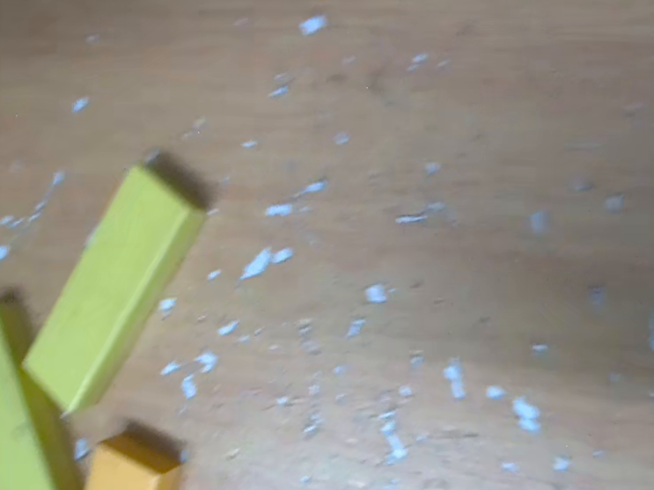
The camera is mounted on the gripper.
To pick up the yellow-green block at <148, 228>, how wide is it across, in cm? ~3.2 centimetres.
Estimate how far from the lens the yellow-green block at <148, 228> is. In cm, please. ~21.2 centimetres.
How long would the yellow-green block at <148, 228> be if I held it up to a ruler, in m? ~0.090 metres.
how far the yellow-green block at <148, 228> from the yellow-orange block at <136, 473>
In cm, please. ~8.3 centimetres.
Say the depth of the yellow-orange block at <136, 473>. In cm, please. ~21.4 centimetres.
